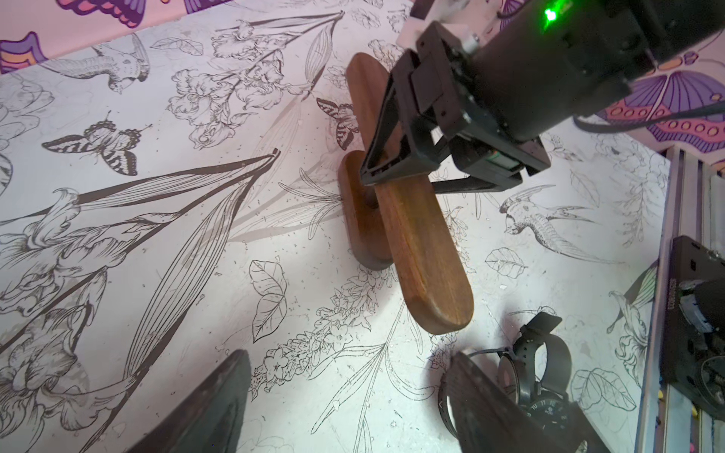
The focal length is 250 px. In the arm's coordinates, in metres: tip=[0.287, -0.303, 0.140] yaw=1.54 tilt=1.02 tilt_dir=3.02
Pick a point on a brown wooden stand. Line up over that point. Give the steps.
Brown wooden stand: at (414, 238)
Spot straight below the gripper: (325, 376)
Error right in the image ≈ 0.044 m
Error up in the image ≈ 0.068 m
Image right, in the arm's axes = (cos(yaw), sin(yaw)) = (cos(1.54), sin(1.54)) = (0.031, 1.000)
Image up, in the arm's axes = (-sin(yaw), cos(yaw)) = (-1.000, 0.031)
Move = error right * image right + error up * image up = 0.044 * (0.031, 1.000) + 0.068 * (-1.000, 0.031) = (-0.067, 0.046) m
New position = tip + move = (0.287, -0.303) + (-0.067, 0.046) = (0.220, -0.257) m
Distance to move = sqrt((-0.067)^2 + 0.046^2) = 0.081 m
Lined up already (within 0.02 m)? 0.081 >= 0.02, so no
